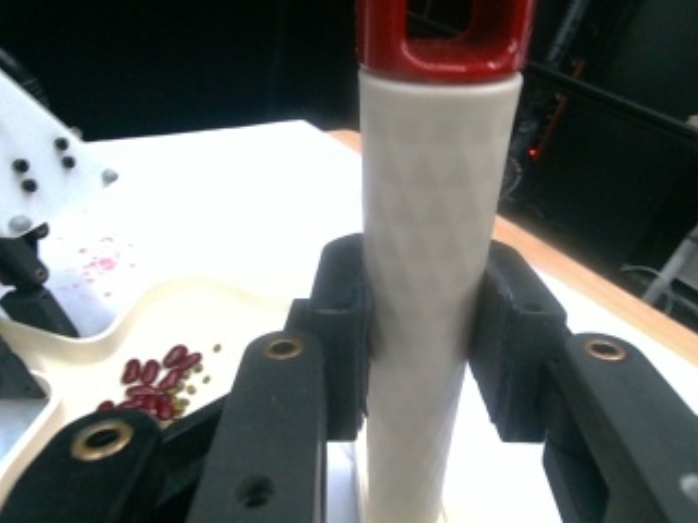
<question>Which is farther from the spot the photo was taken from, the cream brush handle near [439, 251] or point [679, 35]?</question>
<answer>Point [679, 35].</answer>
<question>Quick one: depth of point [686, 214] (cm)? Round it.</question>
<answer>140 centimetres.</answer>
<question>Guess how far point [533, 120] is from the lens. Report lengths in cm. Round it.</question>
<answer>181 centimetres.</answer>
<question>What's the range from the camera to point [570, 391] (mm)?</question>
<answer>65 millimetres.</answer>
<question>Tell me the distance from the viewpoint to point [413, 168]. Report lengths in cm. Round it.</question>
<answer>7 centimetres.</answer>
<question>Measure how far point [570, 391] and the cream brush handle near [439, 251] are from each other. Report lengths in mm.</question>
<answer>29 millimetres.</answer>
